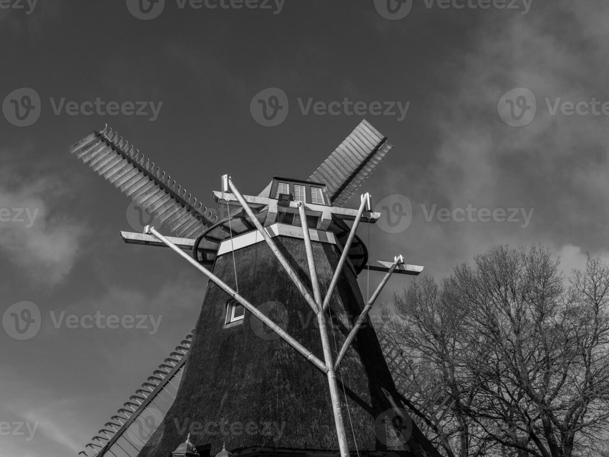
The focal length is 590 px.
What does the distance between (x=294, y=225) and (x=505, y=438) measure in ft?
29.9

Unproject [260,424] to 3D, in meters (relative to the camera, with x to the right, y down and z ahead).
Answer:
(-0.76, 3.36, 10.18)

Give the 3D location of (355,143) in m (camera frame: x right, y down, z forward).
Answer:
(1.65, -2.74, 19.15)

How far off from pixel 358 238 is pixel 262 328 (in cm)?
430

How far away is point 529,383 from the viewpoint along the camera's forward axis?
16752 millimetres

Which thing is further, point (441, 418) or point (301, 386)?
point (441, 418)

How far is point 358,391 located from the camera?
11.4m

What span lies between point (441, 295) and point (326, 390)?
35.2ft

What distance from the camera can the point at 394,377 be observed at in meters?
17.3

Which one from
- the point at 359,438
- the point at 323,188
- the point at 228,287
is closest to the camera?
the point at 359,438

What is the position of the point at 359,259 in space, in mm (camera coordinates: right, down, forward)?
(1497, 857, 16164)

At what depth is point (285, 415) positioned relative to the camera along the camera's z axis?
10436 mm

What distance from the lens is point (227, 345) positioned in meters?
12.4

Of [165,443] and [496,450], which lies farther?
[496,450]

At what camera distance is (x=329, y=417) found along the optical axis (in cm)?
1064

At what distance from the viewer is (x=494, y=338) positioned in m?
18.2

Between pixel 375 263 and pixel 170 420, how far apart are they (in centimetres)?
712

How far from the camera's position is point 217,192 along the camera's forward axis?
13.6m

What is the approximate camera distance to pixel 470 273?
20.0 meters

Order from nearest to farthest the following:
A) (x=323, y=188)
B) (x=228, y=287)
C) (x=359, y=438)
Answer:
(x=359, y=438) < (x=228, y=287) < (x=323, y=188)

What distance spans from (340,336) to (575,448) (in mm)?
8820

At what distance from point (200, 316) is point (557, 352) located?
10.2 meters

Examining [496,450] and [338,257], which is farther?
[496,450]
